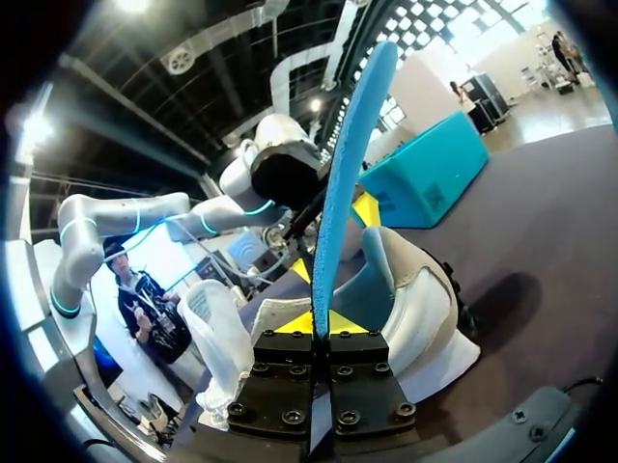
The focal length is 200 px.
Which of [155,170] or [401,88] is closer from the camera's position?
[155,170]

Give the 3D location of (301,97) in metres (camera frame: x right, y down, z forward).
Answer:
(-0.714, -4.772, 5.748)

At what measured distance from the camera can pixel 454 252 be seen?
0.226 meters

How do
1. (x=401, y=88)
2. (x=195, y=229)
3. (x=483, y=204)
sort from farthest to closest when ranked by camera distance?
(x=401, y=88)
(x=195, y=229)
(x=483, y=204)

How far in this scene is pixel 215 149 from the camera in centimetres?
549.0

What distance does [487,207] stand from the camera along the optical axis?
0.236m

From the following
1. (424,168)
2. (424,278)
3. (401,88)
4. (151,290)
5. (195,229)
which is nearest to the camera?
(424,278)

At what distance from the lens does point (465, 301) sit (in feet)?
0.499

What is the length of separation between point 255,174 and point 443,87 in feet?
17.886

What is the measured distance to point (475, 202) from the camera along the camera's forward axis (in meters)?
0.275

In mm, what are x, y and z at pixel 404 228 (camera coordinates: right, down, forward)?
(175, -20, 414)

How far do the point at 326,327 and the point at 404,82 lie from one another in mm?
6060

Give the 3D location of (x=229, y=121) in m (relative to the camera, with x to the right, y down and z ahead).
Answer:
(-2.742, -3.425, 4.816)

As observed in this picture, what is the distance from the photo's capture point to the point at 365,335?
8.3 cm

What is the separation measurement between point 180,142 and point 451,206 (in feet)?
20.309

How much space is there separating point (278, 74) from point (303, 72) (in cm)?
102.4

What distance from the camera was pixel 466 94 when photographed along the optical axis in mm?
2949

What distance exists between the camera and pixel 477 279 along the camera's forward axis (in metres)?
0.161

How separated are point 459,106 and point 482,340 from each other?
548.6cm

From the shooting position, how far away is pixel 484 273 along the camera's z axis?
0.519 feet

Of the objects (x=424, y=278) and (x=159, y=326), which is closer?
(x=424, y=278)

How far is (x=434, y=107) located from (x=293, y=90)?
418.0 centimetres
